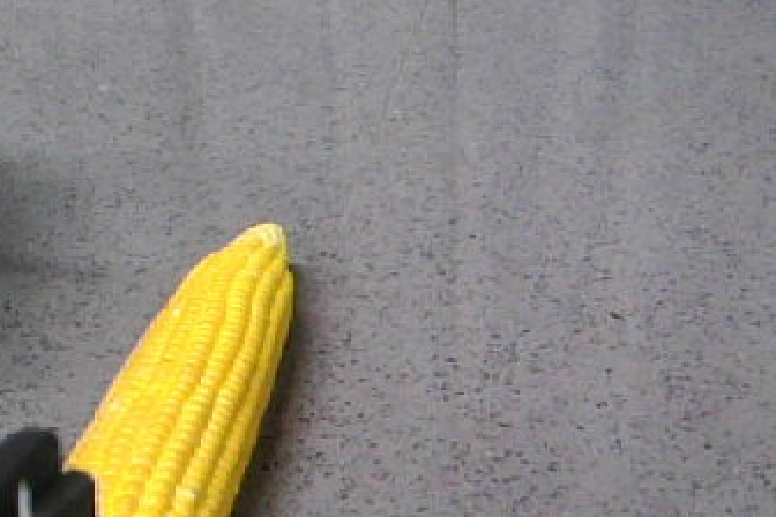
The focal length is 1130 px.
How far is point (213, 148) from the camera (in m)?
0.57
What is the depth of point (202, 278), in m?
0.41
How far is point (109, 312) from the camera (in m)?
0.46
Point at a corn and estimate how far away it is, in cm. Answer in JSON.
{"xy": [165, 446], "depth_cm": 33.2}
